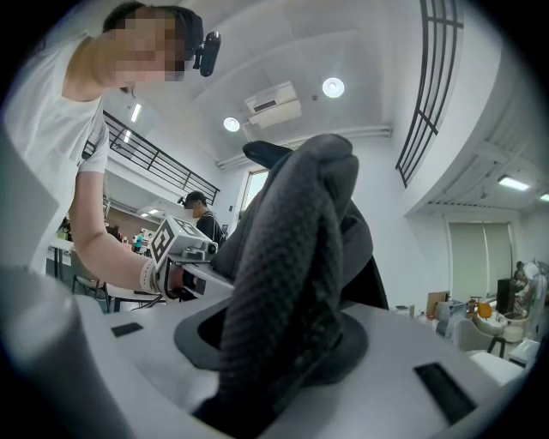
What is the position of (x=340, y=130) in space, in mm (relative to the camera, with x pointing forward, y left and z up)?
(2971, -1867, 2568)

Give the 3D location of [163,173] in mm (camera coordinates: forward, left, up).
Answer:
(3155, 3460, 1492)

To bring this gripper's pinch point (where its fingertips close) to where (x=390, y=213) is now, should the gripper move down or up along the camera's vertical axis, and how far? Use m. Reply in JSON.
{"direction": "up", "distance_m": 0.235}

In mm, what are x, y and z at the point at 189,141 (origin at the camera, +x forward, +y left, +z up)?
(3859, 3185, 2980)

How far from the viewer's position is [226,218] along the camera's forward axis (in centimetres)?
430.6

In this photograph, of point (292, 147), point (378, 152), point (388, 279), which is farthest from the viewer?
point (292, 147)

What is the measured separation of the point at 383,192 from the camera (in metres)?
2.46

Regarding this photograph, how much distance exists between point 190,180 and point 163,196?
1.28 meters

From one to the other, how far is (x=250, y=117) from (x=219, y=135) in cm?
210.4

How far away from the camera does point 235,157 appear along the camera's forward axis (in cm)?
452.1

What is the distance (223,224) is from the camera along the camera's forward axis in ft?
14.09

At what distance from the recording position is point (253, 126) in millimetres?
4160

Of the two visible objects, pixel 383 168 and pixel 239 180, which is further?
pixel 239 180

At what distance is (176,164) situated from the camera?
346.3 centimetres

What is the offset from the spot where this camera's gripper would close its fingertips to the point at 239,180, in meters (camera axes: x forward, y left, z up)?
(4.563, 1.297, 1.602)

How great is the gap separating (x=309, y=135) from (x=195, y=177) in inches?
162.31

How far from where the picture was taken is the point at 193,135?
12.741ft

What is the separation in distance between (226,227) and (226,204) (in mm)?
929

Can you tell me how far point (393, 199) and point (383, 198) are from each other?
0.818ft

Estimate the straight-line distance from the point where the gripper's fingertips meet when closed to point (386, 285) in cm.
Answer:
311.0

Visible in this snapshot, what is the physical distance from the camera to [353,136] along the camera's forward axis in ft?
9.76

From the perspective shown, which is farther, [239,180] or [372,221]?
[239,180]

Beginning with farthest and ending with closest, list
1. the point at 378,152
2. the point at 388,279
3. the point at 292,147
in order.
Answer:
the point at 292,147 → the point at 378,152 → the point at 388,279

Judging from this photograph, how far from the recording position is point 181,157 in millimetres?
3645

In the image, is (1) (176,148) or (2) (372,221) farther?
(1) (176,148)

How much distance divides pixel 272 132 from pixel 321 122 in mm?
1834

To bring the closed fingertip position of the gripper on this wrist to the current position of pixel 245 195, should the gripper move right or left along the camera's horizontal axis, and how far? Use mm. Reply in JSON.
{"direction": "left", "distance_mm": 1050}
